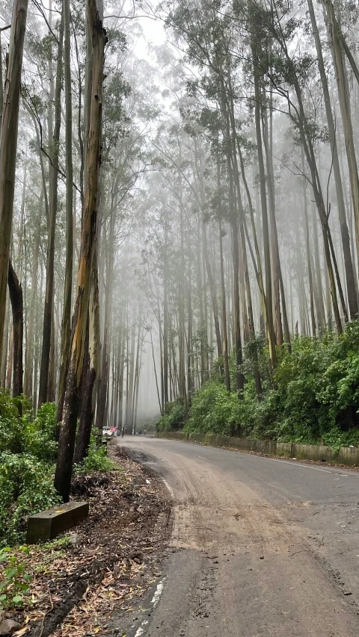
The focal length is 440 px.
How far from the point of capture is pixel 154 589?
3.19m

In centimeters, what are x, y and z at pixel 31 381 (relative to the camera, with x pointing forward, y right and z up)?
(2397, -811, -343)

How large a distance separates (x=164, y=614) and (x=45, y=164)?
2449cm

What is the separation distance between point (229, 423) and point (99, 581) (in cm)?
1410

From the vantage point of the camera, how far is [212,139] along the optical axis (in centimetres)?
1873

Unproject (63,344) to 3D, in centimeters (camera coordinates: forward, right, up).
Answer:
(1058, -280, -63)

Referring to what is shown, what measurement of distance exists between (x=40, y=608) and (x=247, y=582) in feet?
4.75

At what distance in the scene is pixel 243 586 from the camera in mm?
3150

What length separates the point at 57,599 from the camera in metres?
3.02

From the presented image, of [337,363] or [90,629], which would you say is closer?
[90,629]

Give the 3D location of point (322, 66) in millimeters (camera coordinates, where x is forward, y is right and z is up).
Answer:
(13383, 4367, 7684)

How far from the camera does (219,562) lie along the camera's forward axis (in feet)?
12.1

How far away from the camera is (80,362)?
586cm

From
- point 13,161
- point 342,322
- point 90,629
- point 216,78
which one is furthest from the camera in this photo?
point 342,322

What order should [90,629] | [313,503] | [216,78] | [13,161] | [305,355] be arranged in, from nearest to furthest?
[90,629] → [313,503] → [13,161] → [305,355] → [216,78]

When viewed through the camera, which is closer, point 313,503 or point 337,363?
point 313,503

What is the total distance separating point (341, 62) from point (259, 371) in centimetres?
1009

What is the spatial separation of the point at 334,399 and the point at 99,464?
567cm

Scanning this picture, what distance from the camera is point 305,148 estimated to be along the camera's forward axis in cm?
1290

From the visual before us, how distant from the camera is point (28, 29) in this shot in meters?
19.8

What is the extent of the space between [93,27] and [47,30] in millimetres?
19709

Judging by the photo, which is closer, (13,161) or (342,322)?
(13,161)

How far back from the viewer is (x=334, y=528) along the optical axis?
4.39 meters
